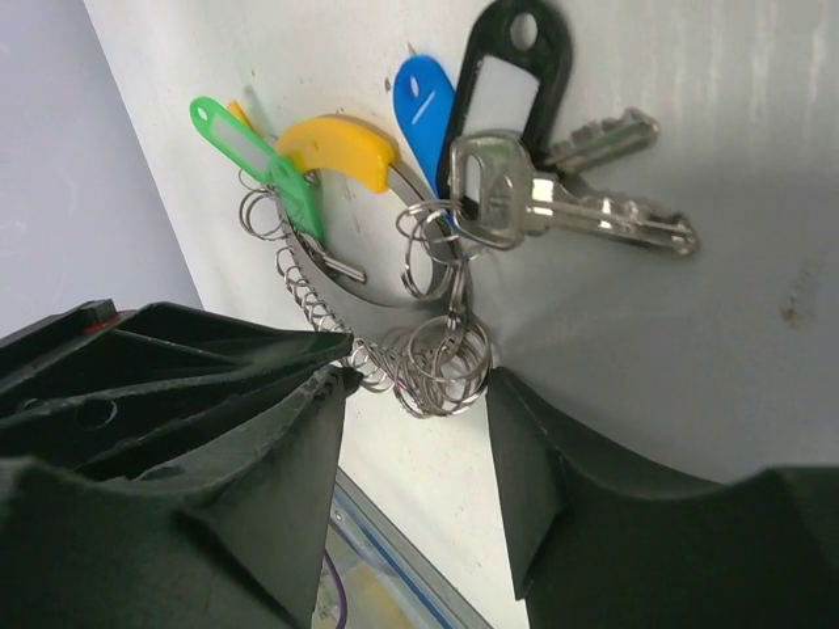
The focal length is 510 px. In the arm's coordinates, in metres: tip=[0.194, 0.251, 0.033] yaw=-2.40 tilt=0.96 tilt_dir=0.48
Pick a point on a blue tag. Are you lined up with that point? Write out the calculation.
Blue tag: at (424, 92)
Going straight down, the gripper lands at: (464, 354)
Gap right in the picture ≈ -0.020 m
Gap up in the picture ≈ 0.073 m
Picture right, in the arm's axes = (cos(yaw), sin(yaw)) = (cos(-2.40), sin(-2.40)) = (-0.737, -0.675)
Picture up, in the arm's axes = (-sin(yaw), cos(yaw)) = (0.675, -0.737)
Move = gap right * picture right + gap up * picture up = -0.020 * (-0.737, -0.675) + 0.073 * (0.675, -0.737) = (0.064, -0.040) m
Goal = tip + move = (0.194, 0.251) + (0.064, -0.040) = (0.258, 0.211) m
Distance to move = sqrt(0.064^2 + (-0.040)^2) = 0.075 m
Lined up (within 0.02 m)? 0.075 >= 0.02, so no
